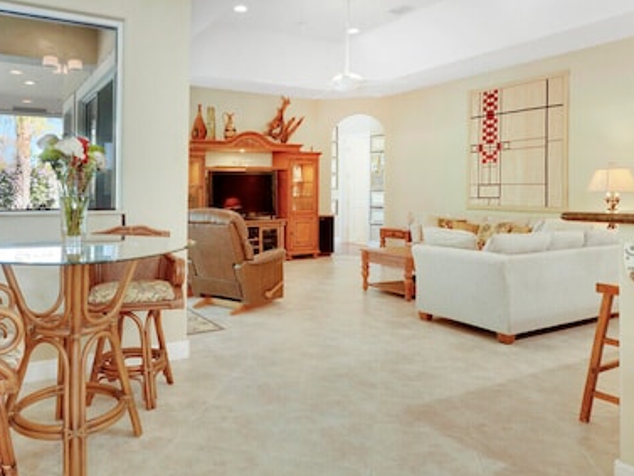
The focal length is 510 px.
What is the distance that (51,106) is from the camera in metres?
3.16

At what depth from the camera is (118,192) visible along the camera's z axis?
3.28 meters

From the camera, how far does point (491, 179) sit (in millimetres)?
7386

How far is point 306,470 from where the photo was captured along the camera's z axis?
2.18m

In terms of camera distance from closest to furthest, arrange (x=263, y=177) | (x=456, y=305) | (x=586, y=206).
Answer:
(x=456, y=305)
(x=586, y=206)
(x=263, y=177)

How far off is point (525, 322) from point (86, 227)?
3359mm

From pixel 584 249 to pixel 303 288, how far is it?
2.90m

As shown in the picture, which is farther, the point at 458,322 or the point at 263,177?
the point at 263,177

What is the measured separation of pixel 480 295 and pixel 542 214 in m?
3.04

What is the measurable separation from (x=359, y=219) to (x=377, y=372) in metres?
8.03

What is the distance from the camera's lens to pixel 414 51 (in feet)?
23.6

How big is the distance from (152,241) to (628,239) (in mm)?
2134

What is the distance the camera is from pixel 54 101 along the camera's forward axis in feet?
10.4

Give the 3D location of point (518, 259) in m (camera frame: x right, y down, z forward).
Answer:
(1.51, 0.16, 4.18)

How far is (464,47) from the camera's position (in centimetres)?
659

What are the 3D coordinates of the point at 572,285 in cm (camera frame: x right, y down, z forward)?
(209, 38, 461)

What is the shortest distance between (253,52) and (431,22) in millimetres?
2508

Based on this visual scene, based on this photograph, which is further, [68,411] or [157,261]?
[157,261]

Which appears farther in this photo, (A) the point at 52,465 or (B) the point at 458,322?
(B) the point at 458,322

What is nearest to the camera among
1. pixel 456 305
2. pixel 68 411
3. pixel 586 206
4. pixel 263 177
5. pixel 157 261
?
pixel 68 411

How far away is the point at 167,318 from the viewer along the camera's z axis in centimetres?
347

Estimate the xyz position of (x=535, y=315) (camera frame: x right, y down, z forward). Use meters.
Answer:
(1.69, 0.60, 4.35)

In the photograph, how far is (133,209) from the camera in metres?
3.32
